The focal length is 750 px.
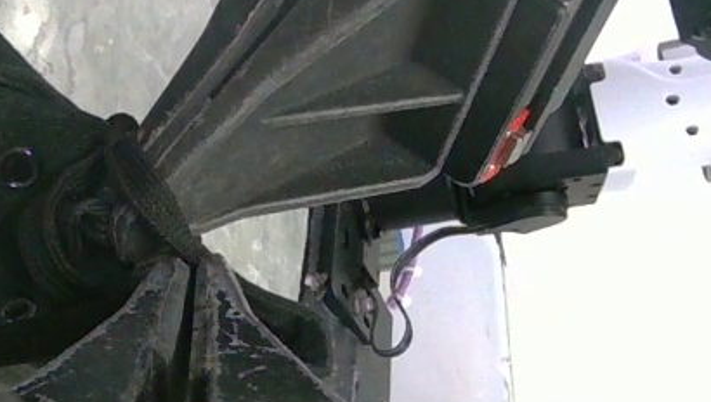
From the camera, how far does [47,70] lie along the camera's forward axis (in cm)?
23.4

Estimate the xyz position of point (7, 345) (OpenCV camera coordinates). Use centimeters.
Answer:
(-6.4, 2.7, 13.1)

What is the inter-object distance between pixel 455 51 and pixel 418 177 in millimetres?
31

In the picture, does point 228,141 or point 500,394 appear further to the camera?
point 500,394

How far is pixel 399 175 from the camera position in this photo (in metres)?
0.175

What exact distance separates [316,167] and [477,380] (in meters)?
0.621

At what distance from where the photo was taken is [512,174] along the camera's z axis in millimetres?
428

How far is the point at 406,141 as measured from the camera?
0.587ft

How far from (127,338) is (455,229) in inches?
15.20

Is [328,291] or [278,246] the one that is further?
[328,291]

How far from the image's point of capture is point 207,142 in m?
0.133

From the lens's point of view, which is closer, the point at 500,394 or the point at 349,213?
the point at 349,213

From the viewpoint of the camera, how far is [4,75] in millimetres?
136

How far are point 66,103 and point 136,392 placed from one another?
0.286 feet

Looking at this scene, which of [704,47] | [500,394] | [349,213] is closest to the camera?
[704,47]

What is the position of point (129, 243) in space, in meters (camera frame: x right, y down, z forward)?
(-0.042, 0.008, 0.135)

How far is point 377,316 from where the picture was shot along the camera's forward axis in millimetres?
438

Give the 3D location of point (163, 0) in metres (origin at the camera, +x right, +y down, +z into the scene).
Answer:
(-0.084, -0.088, 0.316)

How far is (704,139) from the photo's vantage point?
41.0cm

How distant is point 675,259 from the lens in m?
2.208

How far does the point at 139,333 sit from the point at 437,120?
0.314 feet

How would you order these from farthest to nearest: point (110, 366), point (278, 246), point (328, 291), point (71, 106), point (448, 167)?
point (328, 291)
point (278, 246)
point (448, 167)
point (71, 106)
point (110, 366)

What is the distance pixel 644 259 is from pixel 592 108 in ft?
6.308
